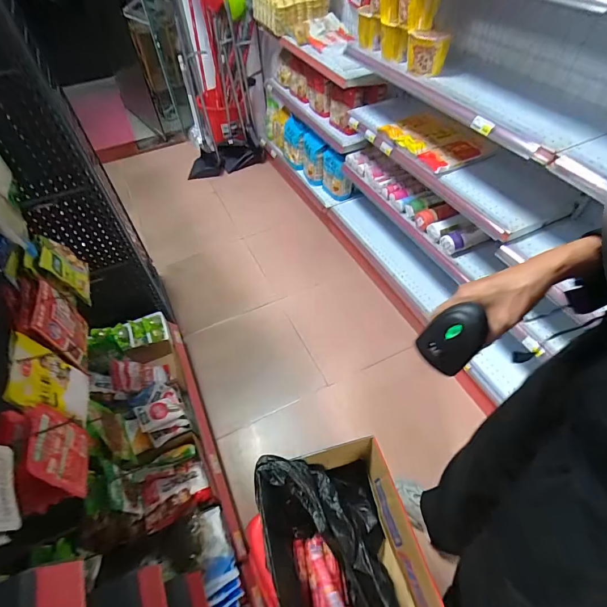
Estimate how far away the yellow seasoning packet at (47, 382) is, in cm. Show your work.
Edges: (9, 367), (89, 386)
Real span ≈ 16.3 cm
Span in pixels = √((89 - 9)² + (386 - 367)²) = 82 px
Focal length ≈ 350 px
Distance = focal length × real span / span in pixels = 350 × 16.3 / 82 = 69.6 cm
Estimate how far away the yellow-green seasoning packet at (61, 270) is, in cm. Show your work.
Edges: (38, 236), (90, 304)
Real span ≈ 20.6 cm
Span in pixels = √((90 - 38)² + (304 - 236)²) = 86 px
Distance = focal length × real span / span in pixels = 350 × 20.6 / 86 = 83.8 cm
